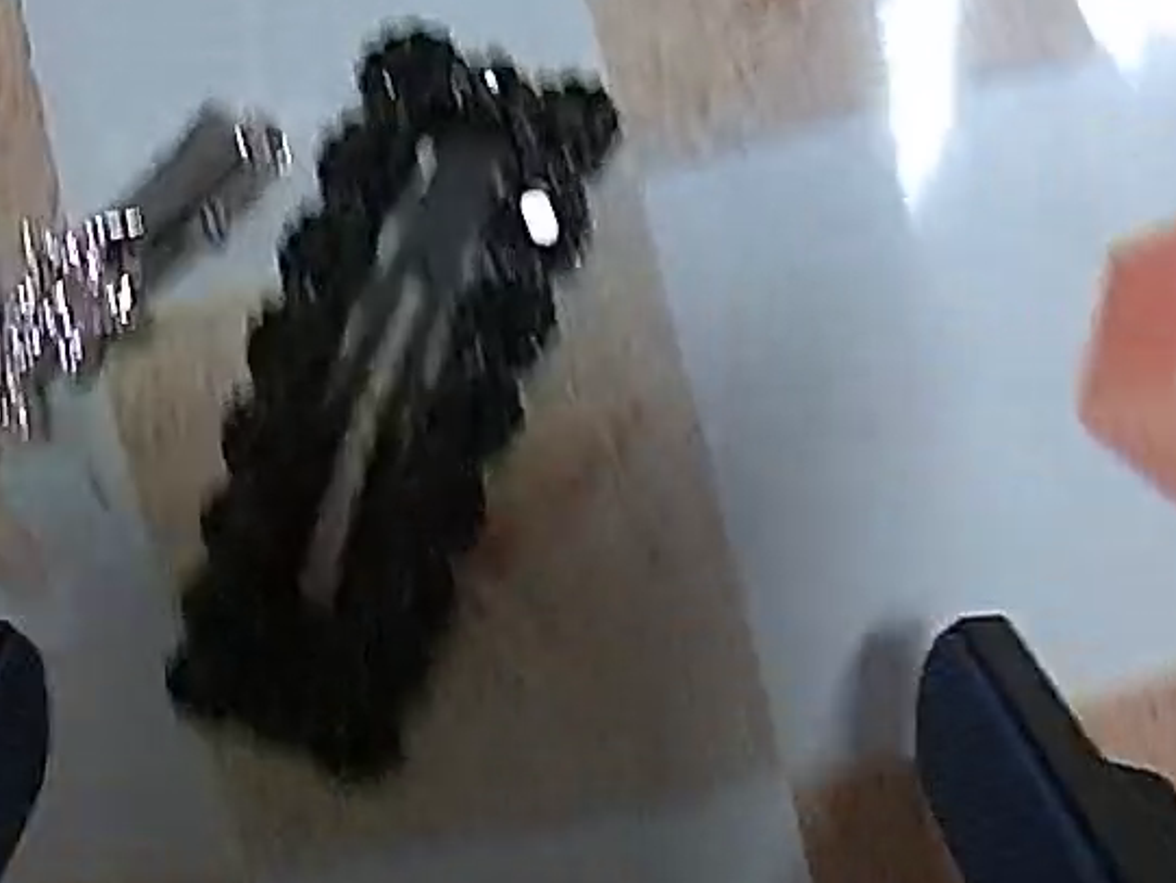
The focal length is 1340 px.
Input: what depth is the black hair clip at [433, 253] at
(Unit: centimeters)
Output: Looks like 13.5 centimeters.
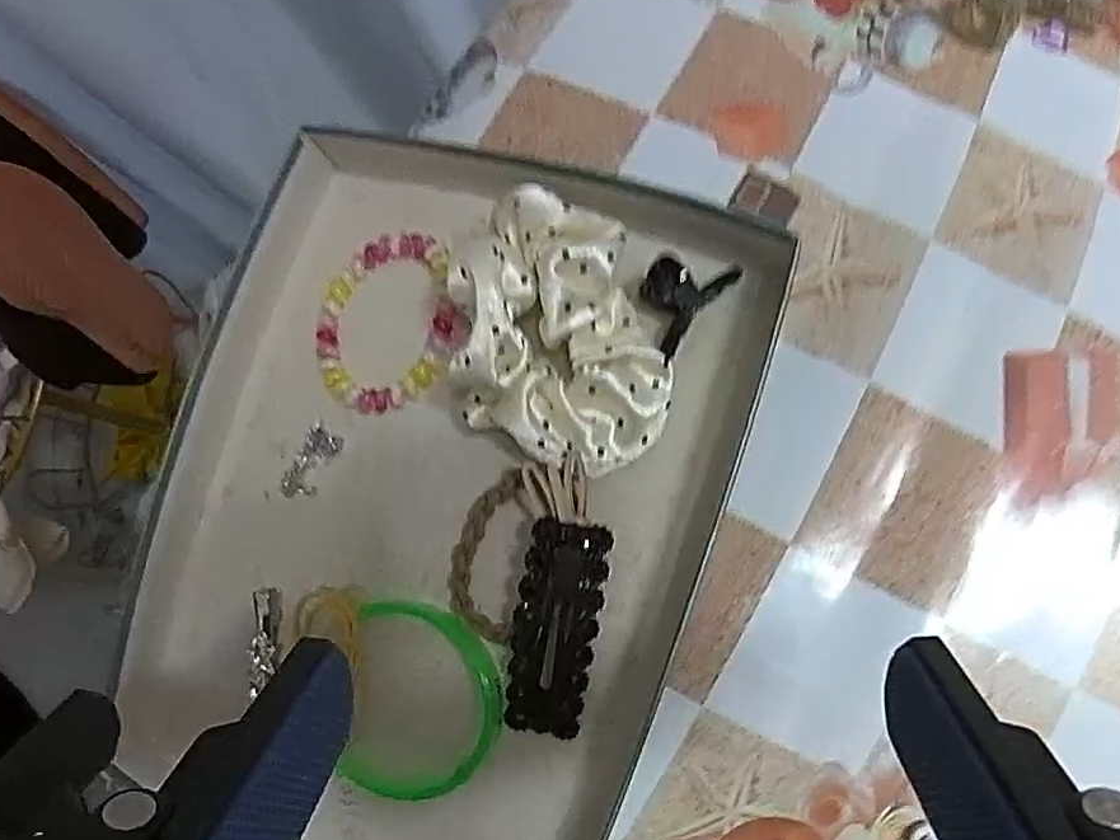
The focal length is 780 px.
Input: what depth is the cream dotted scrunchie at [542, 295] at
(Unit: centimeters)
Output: Looks like 25.9 centimeters.
